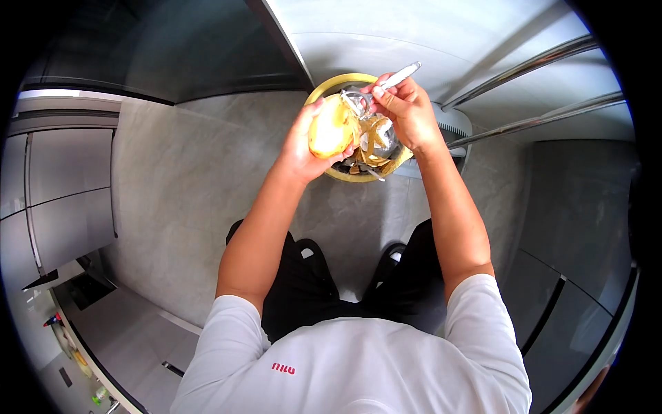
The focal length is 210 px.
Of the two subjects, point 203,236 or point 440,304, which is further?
point 203,236

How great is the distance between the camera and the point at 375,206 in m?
0.75

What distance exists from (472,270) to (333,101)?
34.9cm

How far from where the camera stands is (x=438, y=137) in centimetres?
27.4

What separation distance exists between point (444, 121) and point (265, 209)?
0.63m

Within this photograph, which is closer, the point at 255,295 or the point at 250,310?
the point at 250,310

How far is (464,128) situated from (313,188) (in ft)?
1.91

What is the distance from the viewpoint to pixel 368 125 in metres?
0.43

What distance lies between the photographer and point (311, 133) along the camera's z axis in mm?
303

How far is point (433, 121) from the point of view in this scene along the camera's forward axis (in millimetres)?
269

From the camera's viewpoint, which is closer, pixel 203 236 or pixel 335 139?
pixel 335 139

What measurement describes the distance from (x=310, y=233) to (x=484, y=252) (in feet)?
1.99

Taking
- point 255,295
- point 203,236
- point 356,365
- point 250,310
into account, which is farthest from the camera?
point 203,236

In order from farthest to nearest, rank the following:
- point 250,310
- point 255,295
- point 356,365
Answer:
point 255,295 > point 250,310 > point 356,365

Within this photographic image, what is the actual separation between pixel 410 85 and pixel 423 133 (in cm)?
8.2

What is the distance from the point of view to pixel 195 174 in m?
0.79

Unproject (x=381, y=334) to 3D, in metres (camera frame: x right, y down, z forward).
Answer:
(0.089, 0.178, 0.275)

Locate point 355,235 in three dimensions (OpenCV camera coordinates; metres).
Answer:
(0.123, 0.068, 0.773)

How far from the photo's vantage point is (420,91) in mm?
260

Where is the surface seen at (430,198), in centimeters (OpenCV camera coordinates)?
(18.5, -3.2, 32.6)

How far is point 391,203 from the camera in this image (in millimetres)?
746

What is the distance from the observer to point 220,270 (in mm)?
332

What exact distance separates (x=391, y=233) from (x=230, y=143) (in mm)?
721
